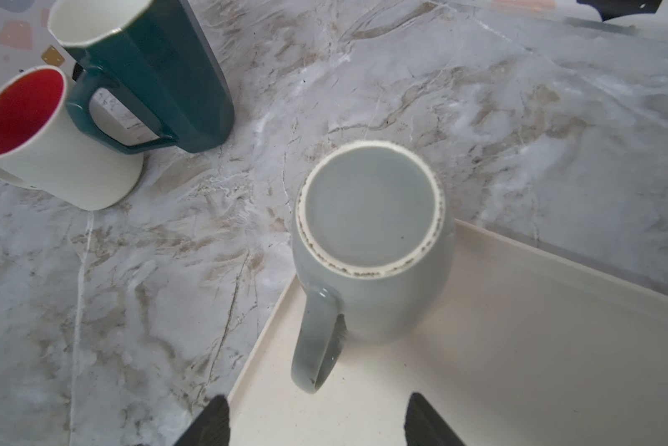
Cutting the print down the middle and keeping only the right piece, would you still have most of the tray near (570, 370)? yes
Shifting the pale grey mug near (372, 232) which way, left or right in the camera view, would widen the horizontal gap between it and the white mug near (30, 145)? right
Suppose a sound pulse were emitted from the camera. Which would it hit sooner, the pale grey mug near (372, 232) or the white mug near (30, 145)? the pale grey mug
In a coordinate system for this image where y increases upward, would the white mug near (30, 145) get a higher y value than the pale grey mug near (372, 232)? yes
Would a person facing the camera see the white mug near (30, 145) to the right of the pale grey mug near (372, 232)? yes
